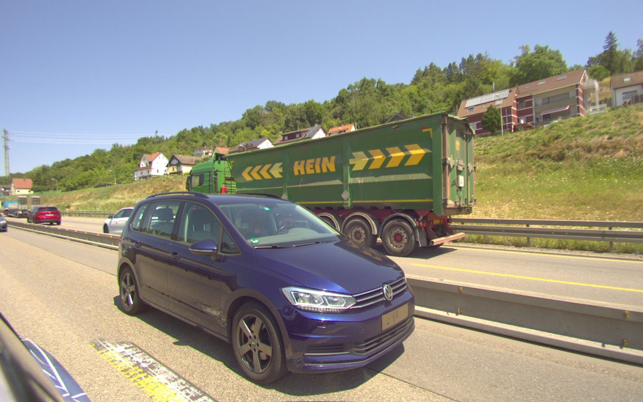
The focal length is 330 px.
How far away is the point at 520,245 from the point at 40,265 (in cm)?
1393

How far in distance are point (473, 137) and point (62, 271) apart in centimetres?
1013

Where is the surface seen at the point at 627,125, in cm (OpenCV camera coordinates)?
(2568, -596, 2758)

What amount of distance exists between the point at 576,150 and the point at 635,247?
2417 cm

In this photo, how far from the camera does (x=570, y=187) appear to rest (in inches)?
873

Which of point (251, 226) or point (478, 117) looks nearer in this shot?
point (251, 226)

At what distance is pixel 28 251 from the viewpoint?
38.8ft

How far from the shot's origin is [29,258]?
10.0 m

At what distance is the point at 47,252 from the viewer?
11.3 metres

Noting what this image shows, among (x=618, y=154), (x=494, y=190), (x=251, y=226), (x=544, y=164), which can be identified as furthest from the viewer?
(x=544, y=164)

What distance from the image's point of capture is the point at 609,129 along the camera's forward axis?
93.9 ft

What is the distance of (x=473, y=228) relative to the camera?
9793 millimetres

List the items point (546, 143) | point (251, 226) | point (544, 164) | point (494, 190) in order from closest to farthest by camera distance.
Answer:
1. point (251, 226)
2. point (494, 190)
3. point (544, 164)
4. point (546, 143)

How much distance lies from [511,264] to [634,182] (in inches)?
840

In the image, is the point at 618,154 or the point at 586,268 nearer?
the point at 586,268

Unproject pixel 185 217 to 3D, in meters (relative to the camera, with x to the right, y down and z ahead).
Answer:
(-1.47, 0.20, 3.75)

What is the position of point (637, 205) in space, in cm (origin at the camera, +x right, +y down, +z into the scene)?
(1601, 28, 1666)

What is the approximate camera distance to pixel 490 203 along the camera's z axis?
8.63 m

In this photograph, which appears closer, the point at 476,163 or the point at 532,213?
the point at 476,163

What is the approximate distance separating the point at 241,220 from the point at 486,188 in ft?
20.8

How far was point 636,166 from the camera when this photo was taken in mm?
23266

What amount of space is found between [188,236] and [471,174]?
652 centimetres

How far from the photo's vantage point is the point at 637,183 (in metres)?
21.0
